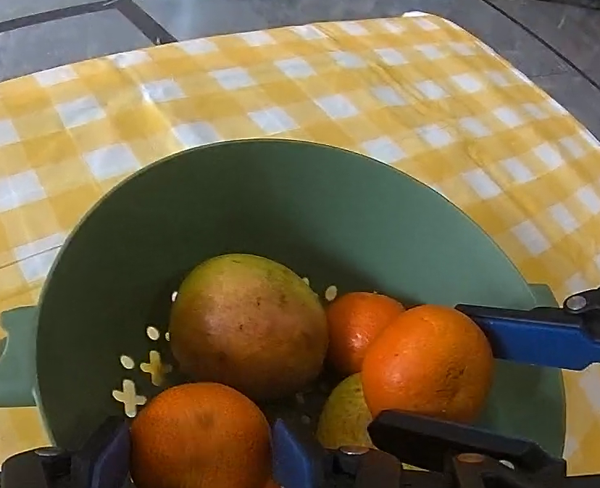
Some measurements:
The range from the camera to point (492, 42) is 70.8 inches.
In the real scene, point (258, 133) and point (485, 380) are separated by 10.1 inches, point to point.
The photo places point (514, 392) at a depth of 8.0 inches.
